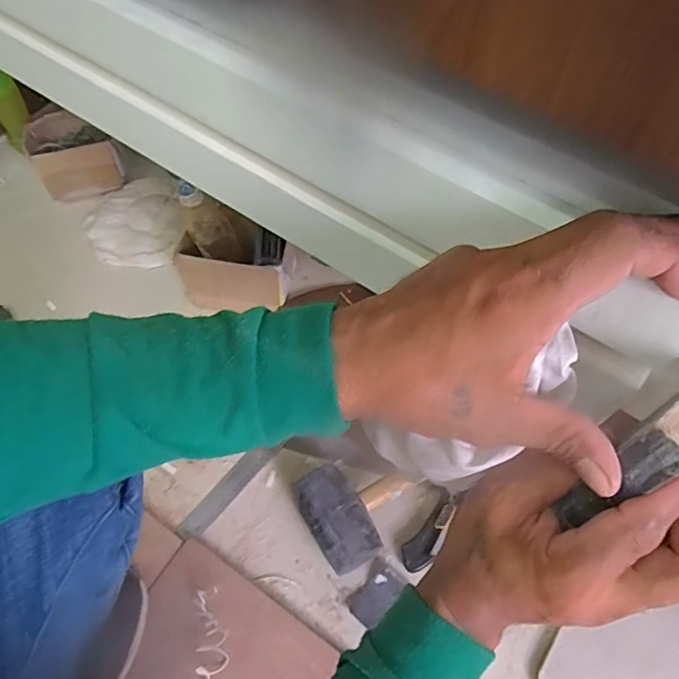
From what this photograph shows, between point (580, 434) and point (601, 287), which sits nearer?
point (601, 287)

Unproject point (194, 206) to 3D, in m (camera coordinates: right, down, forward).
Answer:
(-0.184, -0.168, 0.696)

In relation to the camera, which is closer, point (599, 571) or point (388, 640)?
point (599, 571)

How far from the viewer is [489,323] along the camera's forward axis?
0.736ft

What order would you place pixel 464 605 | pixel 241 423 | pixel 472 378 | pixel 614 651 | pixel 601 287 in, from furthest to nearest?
pixel 614 651, pixel 464 605, pixel 241 423, pixel 472 378, pixel 601 287

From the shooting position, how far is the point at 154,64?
348mm

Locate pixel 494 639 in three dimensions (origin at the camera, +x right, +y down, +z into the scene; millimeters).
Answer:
(90, 175, 320)

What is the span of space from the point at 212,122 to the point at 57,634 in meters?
0.346

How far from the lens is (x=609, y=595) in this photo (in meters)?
0.263

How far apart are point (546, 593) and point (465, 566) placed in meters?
0.047

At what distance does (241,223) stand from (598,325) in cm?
64.2

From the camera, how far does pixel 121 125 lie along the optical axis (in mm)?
439

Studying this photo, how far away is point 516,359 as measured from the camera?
229 mm

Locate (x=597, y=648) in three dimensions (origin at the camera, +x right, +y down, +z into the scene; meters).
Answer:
(0.287, 0.344, 0.612)

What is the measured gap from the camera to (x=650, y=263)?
0.212 m

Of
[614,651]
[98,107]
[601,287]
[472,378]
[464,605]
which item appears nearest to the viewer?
[601,287]

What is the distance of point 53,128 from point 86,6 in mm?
684

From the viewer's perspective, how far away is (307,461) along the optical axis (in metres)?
0.711

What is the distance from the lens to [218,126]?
34.6 cm

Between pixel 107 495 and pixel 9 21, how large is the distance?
1.211 ft

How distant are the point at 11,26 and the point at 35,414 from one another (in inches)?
13.57

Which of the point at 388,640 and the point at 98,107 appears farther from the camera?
the point at 98,107

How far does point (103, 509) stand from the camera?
0.362m
